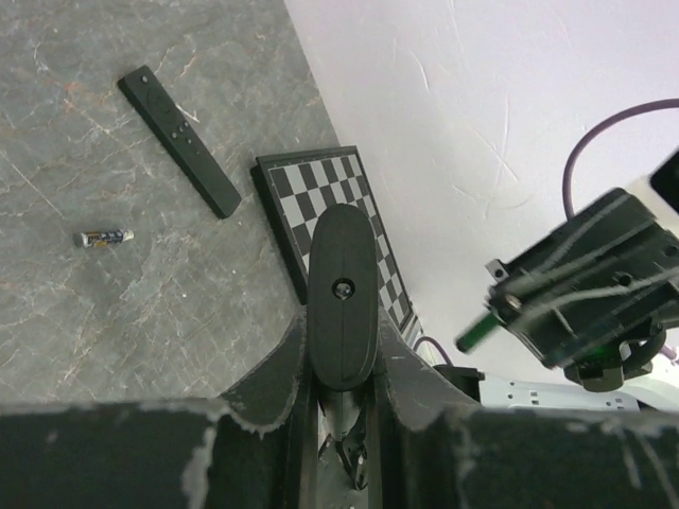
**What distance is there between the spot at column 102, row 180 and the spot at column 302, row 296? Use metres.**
0.255

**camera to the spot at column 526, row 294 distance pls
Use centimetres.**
22.8

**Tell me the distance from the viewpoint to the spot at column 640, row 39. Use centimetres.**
62.8

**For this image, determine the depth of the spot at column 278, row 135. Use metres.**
0.606

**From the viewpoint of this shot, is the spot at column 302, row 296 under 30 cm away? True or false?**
false

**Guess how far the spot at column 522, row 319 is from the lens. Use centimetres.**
22.5

